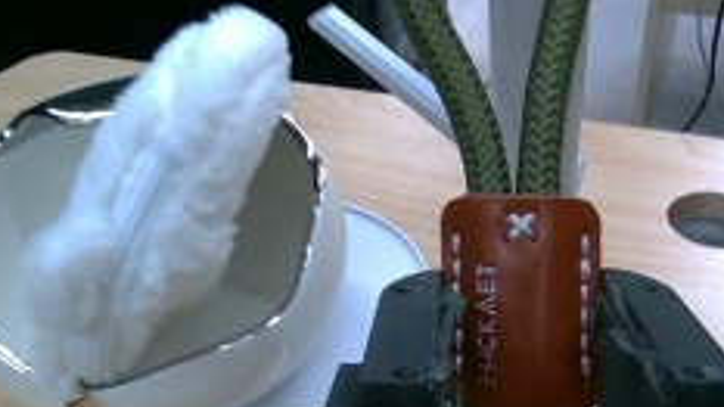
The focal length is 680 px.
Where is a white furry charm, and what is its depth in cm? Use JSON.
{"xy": [128, 256], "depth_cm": 17.2}
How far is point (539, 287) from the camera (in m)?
0.096
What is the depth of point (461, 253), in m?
0.099
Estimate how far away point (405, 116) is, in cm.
45.1
